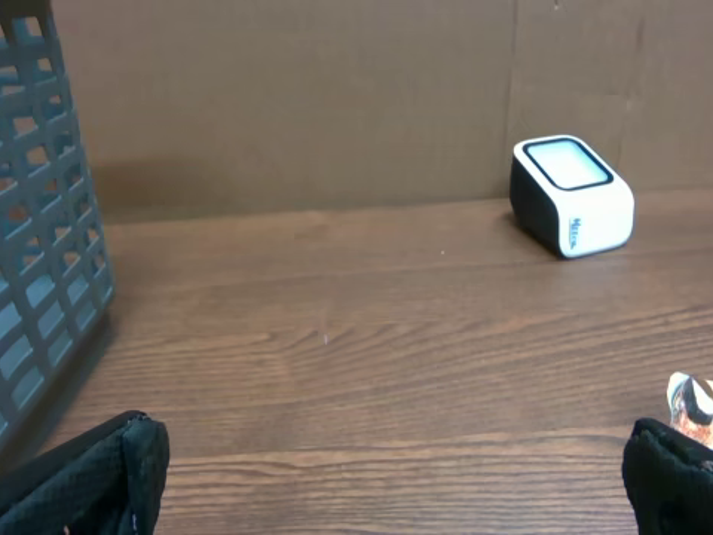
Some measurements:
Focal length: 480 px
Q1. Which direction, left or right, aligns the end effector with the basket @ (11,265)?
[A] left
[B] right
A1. [A]

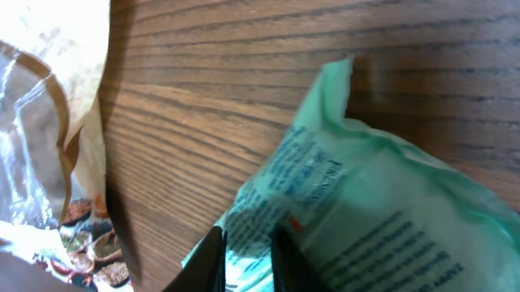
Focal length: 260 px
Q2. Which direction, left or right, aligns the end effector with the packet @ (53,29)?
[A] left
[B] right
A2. [A]

